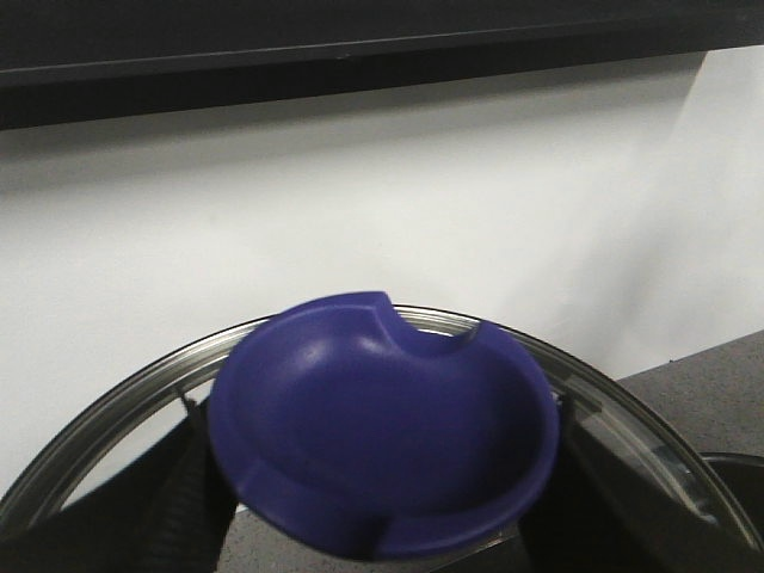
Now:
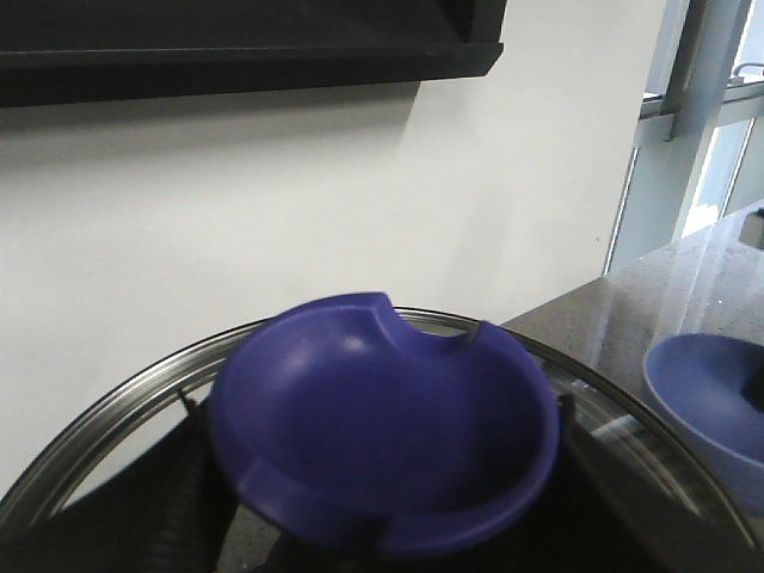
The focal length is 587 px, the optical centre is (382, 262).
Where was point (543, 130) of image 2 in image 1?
out of view
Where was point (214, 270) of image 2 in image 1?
[475, 247]
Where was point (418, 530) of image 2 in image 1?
on the gripper
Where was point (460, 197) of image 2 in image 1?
[733, 180]
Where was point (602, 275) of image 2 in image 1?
out of view
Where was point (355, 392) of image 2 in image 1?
moved
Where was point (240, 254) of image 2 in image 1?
[500, 233]
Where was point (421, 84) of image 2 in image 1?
[708, 54]
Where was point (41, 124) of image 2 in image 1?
[352, 110]
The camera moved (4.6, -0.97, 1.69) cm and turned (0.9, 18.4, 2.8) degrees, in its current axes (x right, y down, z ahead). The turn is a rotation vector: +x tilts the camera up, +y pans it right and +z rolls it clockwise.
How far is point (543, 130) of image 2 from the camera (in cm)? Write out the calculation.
Match in image 1: out of view, so can't triangulate
Depth by eye ≈ 60.0 cm
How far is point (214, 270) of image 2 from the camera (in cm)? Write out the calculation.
Match in image 1: (475, 247)
Lens distortion: small
With the camera's turn undone = (475, 247) rotated by (-0.9, -18.4, -2.8) degrees = (284, 256)
Disparity in x = 284 - 214 = 70 px
Pixels from centre = 284 - 382 = -98 px
Depth = (focal length * move right - pixels from centre * move ahead) / disparity = (587 * 4.6 - (-98) * 1.69) / 70 = (2700.2 - (-165.62)) / 70 = 2865.82 / 70 = 40.9 cm
